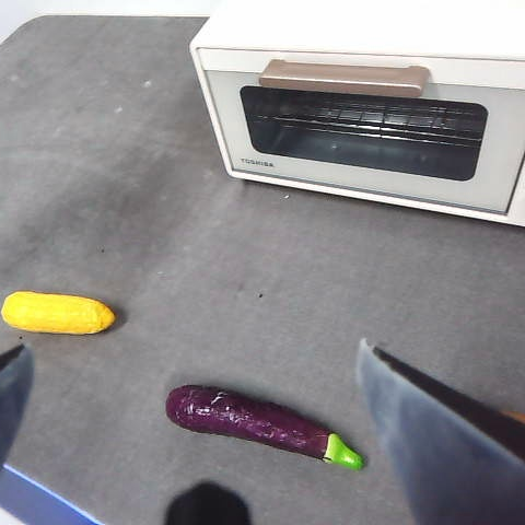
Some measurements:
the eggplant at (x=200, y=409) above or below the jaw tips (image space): below
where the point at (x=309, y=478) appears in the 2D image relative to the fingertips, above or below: below
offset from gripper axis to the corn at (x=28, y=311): left by 7 in, down by 7 in
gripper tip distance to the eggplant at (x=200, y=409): 12 in
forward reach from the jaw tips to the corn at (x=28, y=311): 14 in
